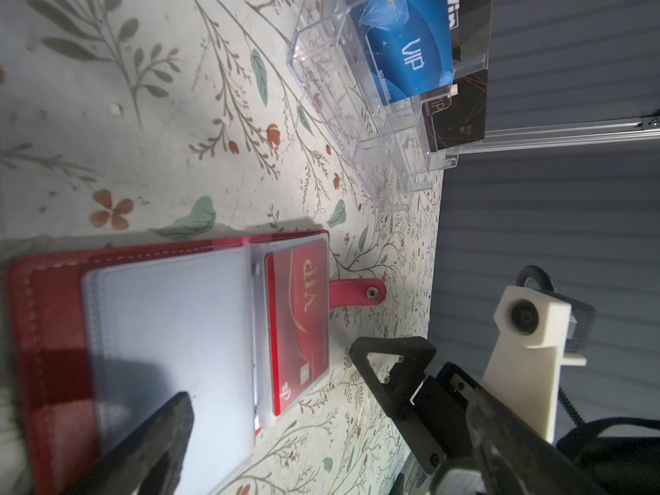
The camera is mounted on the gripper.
**Is the point at (368, 205) less than 100 mm away from where the picture was taken? Answer in JSON.**
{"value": false}

**What's nearer the camera in this picture, the point at (221, 182) or the point at (338, 450)? Answer in JSON.**
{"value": "point at (221, 182)"}

**In the actual world, the point at (368, 205) is how far from the point at (221, 182), in mm? Answer in JSON.**
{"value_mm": 185}

**Between the point at (338, 450) and the point at (194, 40), how far is it, in mm? Answer in JSON.**
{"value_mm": 306}

